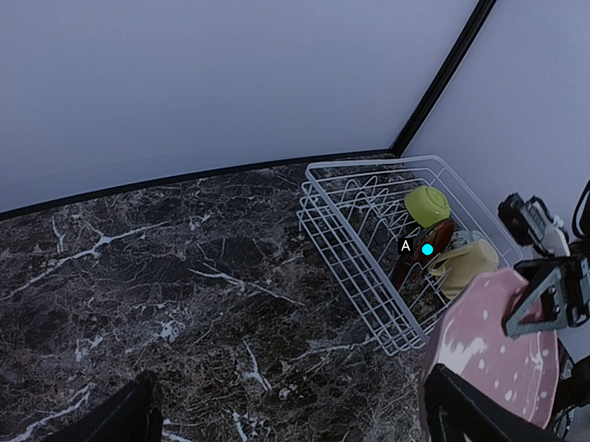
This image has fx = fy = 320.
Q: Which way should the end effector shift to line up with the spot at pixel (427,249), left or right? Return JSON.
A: {"result": "right"}
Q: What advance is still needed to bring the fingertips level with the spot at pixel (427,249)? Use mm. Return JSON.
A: {"result_mm": 330}
